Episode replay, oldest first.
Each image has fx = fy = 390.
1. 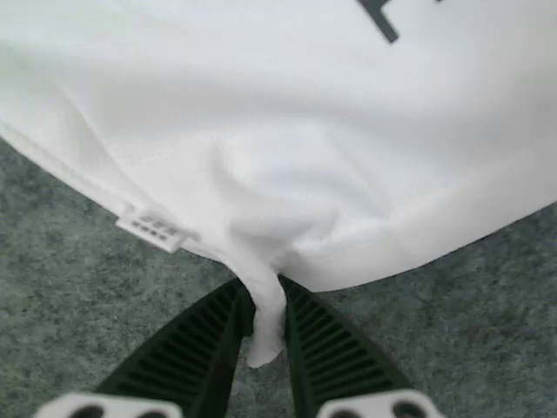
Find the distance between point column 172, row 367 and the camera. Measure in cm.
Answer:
8.6
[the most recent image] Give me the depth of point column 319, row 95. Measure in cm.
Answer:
9.3
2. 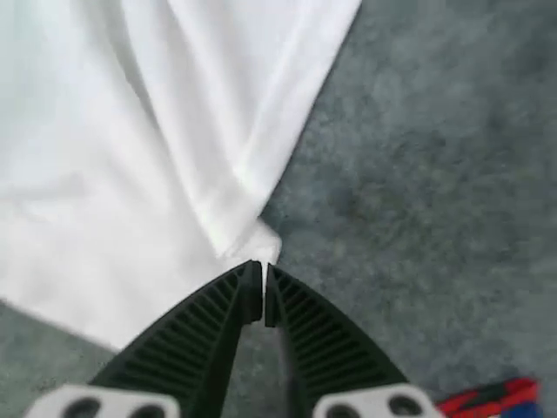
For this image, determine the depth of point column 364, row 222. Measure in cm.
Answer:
18.2
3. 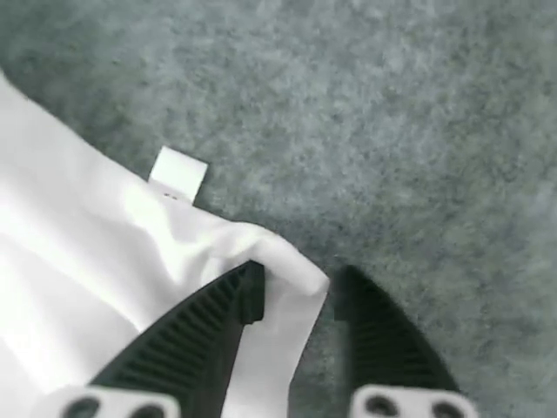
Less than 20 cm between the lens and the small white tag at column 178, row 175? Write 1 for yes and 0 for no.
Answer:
1
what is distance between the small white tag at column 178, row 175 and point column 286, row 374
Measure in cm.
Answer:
6.9
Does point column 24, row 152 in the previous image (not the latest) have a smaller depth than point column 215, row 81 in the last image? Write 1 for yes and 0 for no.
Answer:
0
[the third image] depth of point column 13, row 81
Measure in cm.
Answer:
10.5
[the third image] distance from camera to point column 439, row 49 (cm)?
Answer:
11.6
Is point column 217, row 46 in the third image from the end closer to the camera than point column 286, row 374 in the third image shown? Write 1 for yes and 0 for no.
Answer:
1
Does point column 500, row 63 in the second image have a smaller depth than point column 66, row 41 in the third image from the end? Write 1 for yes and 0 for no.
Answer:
0
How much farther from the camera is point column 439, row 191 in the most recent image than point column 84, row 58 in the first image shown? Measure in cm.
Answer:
3.5
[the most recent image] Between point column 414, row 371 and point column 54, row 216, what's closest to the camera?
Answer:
point column 414, row 371
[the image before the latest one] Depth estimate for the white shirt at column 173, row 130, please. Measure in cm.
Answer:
15.9
